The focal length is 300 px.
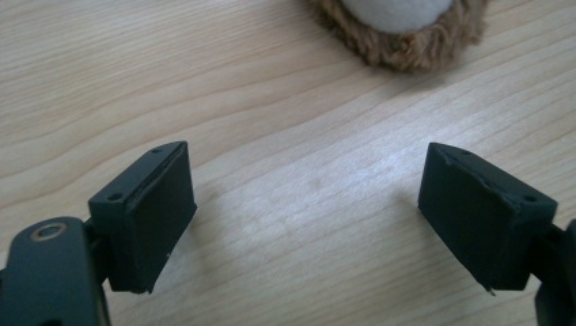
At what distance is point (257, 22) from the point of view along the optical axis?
0.146 meters

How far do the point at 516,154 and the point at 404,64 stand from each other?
5.6 centimetres

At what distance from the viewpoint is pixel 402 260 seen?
99 millimetres

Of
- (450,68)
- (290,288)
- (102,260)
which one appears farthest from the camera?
(450,68)

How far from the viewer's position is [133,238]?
0.065 metres

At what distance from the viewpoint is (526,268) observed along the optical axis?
68 mm

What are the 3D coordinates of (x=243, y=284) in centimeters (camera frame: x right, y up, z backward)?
(-1.5, -4.1, -9.8)

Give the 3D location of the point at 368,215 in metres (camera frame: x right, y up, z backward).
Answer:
(0.029, -0.019, -0.106)

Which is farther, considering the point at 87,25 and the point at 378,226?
the point at 87,25

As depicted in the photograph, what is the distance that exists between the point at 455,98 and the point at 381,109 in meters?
0.033

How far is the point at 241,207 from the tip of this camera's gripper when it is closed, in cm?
3.0

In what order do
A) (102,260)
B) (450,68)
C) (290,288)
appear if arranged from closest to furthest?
(102,260) → (290,288) → (450,68)

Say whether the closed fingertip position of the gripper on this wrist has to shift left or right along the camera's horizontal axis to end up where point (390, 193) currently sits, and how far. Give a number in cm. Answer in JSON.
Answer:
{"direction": "right", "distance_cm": 3.3}

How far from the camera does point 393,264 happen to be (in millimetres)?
99

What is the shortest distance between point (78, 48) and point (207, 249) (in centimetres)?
12.1

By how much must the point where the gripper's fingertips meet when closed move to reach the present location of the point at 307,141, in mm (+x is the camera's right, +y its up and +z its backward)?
(3, 4, -10)

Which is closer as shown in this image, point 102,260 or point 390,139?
point 102,260

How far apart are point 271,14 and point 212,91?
0.053m

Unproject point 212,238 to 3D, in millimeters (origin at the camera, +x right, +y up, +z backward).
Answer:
(-27, -27, -105)

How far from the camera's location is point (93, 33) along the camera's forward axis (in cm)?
14.6

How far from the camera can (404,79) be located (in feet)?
0.421

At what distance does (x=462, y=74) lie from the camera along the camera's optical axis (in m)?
0.129

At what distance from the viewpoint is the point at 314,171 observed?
0.113m

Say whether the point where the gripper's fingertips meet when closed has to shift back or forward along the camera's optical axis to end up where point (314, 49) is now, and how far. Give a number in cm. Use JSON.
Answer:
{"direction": "forward", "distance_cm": 2.9}

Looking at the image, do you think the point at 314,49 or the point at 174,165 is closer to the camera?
the point at 174,165

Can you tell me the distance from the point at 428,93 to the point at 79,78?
0.157 m

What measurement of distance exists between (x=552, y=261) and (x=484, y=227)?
1.3cm
